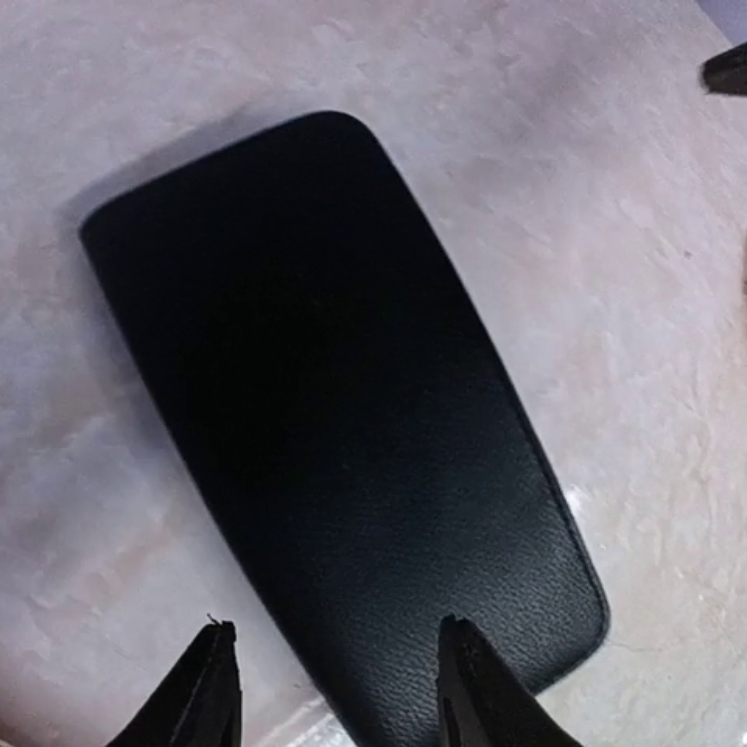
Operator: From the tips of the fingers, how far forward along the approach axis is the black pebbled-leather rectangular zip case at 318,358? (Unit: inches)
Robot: 3.5
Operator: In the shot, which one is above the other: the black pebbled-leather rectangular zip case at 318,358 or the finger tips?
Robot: the black pebbled-leather rectangular zip case at 318,358
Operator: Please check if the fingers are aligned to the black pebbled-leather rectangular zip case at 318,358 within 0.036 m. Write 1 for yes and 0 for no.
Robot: 1
